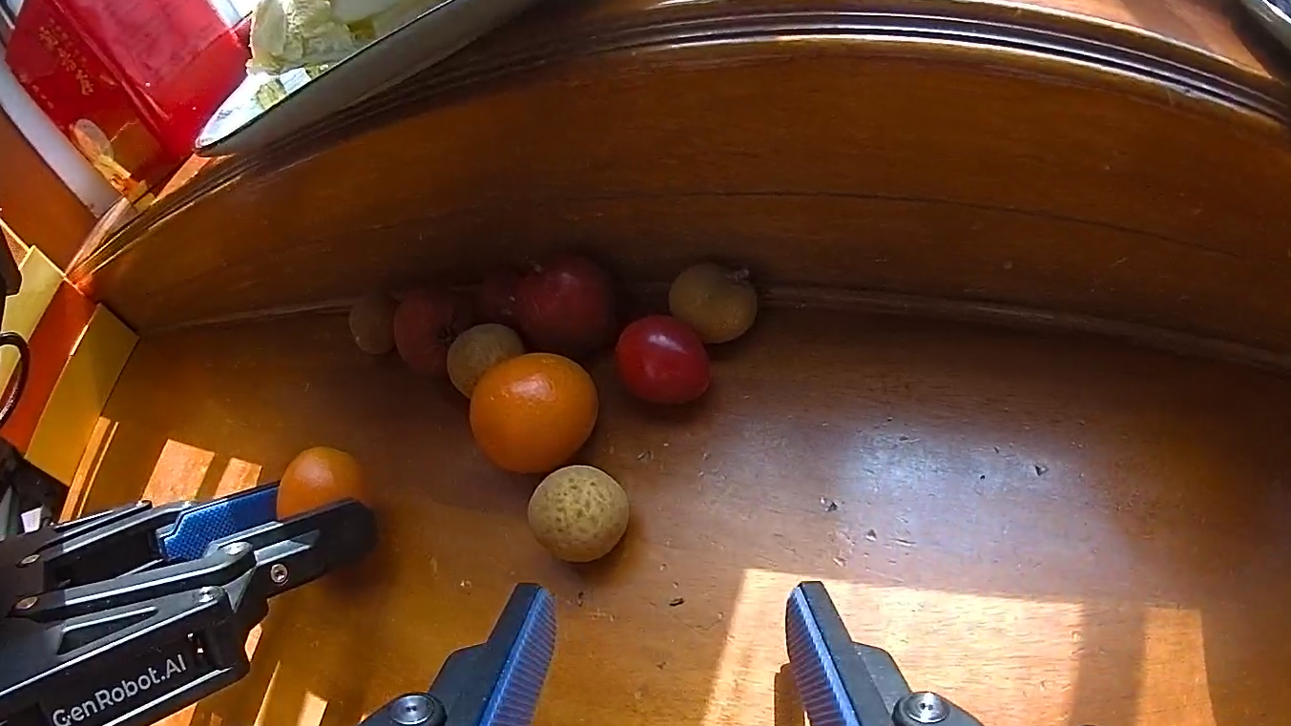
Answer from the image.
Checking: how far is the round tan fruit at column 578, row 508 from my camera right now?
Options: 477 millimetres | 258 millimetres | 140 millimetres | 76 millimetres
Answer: 140 millimetres
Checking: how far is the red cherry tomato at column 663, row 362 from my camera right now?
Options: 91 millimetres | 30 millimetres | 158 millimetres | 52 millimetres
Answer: 158 millimetres
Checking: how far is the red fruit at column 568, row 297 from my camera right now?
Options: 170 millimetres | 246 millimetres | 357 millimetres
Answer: 170 millimetres
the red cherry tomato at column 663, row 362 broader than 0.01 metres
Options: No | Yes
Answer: Yes
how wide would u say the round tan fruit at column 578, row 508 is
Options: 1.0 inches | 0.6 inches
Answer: 1.0 inches
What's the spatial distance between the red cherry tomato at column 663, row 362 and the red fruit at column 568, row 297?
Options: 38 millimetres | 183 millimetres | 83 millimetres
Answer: 38 millimetres
